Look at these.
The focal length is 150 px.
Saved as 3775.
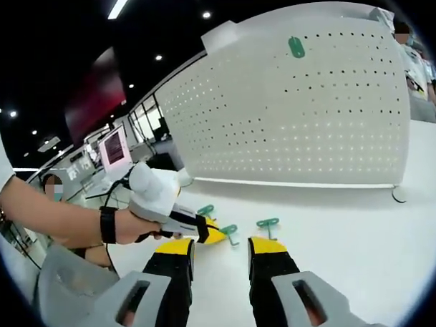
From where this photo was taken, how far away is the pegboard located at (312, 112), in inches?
9.8 inches

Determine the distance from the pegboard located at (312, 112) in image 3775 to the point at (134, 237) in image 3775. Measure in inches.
15.6 inches

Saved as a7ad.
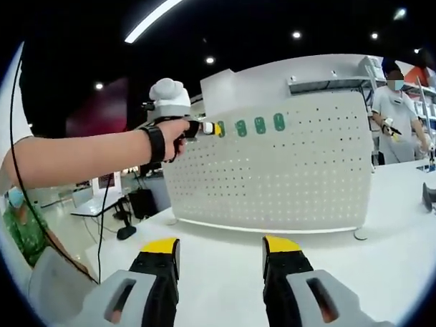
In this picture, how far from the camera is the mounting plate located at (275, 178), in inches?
14.9 inches

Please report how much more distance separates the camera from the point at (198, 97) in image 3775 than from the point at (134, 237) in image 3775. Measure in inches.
7.5 inches

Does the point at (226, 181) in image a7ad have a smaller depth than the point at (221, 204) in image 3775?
No

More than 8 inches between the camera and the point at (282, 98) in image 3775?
Yes

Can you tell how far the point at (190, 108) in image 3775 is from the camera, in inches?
16.9 inches

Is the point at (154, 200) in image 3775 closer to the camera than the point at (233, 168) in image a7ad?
Yes

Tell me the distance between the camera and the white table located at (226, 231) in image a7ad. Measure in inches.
18.5 inches

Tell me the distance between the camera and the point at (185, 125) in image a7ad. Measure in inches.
10.5 inches

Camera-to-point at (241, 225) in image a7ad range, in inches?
18.1 inches

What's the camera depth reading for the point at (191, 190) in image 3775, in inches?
20.3 inches

